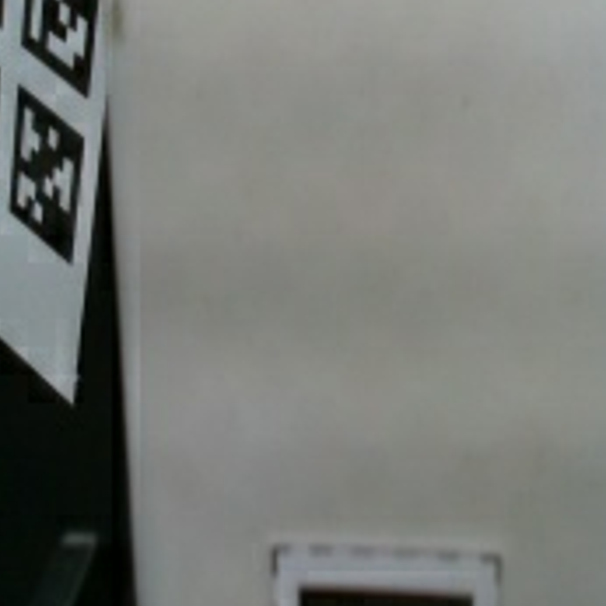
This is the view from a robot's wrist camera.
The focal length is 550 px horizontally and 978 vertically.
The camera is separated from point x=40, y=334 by 0.369 meters.
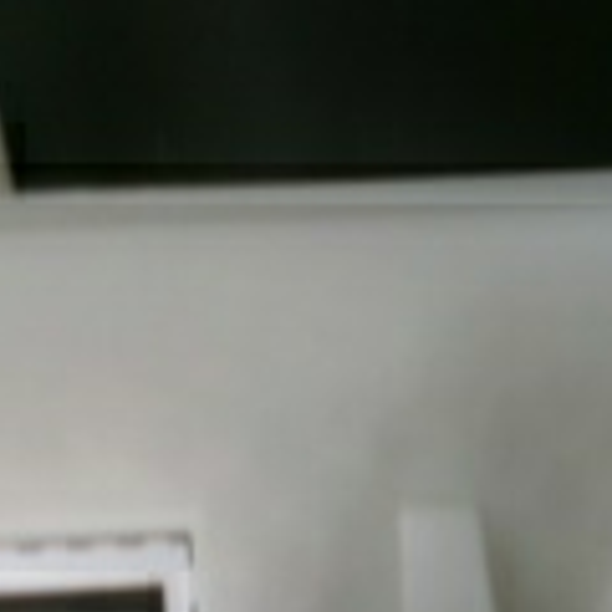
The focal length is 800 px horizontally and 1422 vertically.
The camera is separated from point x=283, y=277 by 0.108 meters.
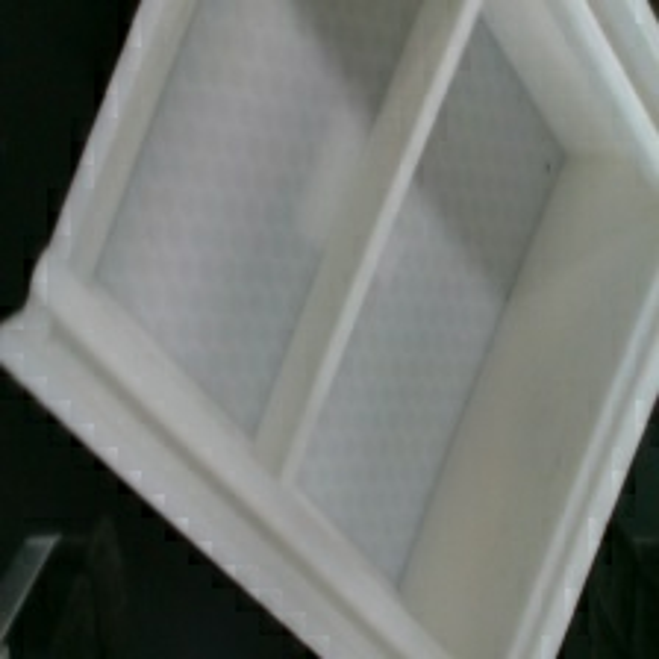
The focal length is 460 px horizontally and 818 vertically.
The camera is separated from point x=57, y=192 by 0.140 meters.
